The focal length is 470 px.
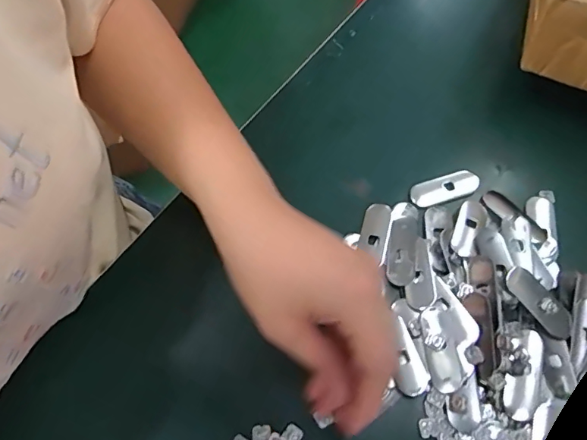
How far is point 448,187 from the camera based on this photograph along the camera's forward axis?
0.338 meters

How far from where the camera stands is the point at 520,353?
0.901 feet

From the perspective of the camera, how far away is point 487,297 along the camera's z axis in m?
0.290

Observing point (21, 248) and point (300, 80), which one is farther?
point (300, 80)

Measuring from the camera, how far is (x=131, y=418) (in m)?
0.288

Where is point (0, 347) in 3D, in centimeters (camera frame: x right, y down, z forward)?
(-15.0, 6.5, 23.9)

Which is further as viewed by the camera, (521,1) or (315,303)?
(521,1)

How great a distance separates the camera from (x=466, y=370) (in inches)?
10.98

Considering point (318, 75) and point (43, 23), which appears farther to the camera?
point (318, 75)

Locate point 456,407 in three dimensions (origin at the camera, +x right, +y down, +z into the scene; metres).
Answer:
(0.095, 0.109, 0.271)

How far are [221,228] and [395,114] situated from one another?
198mm

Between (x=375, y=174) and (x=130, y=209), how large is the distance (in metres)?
0.214

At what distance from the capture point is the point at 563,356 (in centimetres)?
28.1

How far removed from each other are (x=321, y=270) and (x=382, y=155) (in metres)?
0.164

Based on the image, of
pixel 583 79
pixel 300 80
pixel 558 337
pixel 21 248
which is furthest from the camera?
pixel 300 80

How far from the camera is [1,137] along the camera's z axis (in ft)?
0.616

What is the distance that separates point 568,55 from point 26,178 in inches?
13.28

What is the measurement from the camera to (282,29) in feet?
4.713

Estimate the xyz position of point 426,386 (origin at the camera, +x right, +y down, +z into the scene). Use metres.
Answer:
(0.079, 0.099, 0.278)

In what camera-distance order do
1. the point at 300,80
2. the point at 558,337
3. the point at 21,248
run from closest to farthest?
1. the point at 21,248
2. the point at 558,337
3. the point at 300,80

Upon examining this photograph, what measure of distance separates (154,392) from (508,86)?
360mm

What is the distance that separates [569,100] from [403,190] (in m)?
0.163

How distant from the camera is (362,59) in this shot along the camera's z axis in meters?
0.399
